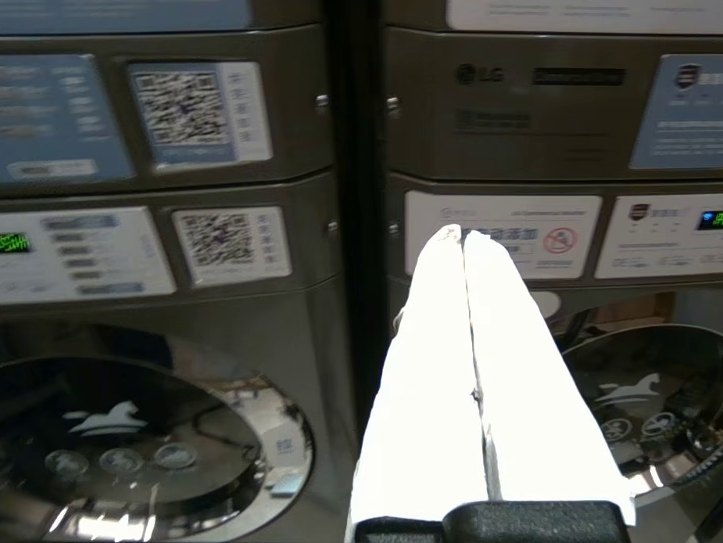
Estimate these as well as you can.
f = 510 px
Looking at this photo, is pixel (x=588, y=27) farther from the camera than pixel (x=149, y=157)? Nope
Which one is closer up, pixel (x=40, y=507) or pixel (x=473, y=108)? Pixel (x=473, y=108)
I want the one farther from the camera, pixel (x=43, y=490) or pixel (x=247, y=160). Pixel (x=43, y=490)
